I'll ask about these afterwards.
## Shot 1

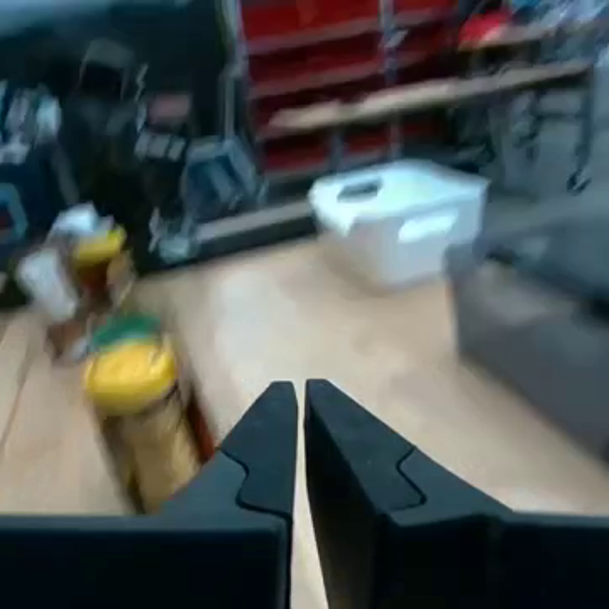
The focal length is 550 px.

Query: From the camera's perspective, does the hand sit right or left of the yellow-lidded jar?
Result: right
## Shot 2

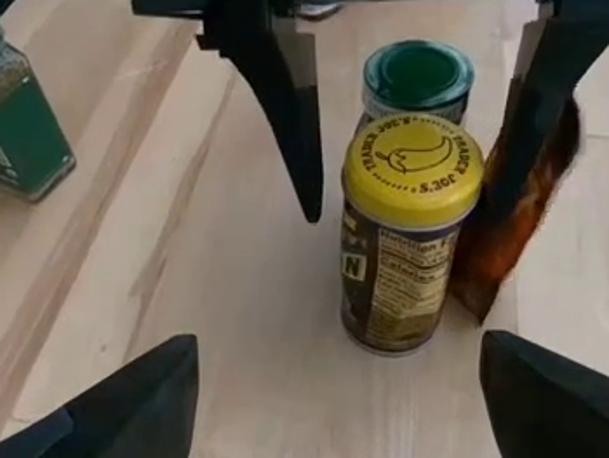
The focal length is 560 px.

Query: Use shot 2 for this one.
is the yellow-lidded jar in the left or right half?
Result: right
